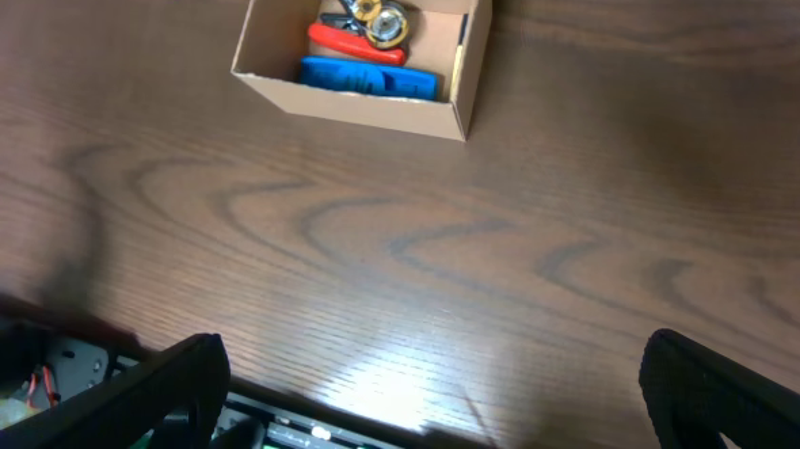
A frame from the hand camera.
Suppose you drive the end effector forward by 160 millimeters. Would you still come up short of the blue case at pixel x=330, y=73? Yes
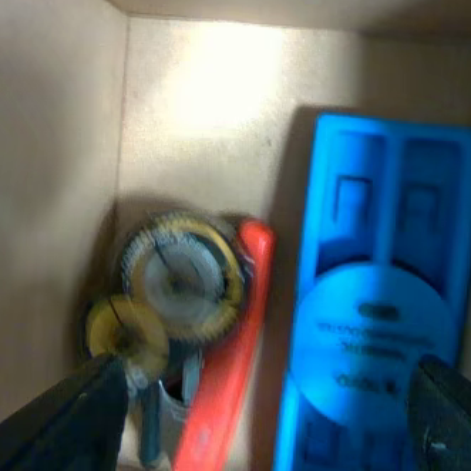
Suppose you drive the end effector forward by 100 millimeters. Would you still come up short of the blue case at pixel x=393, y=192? No
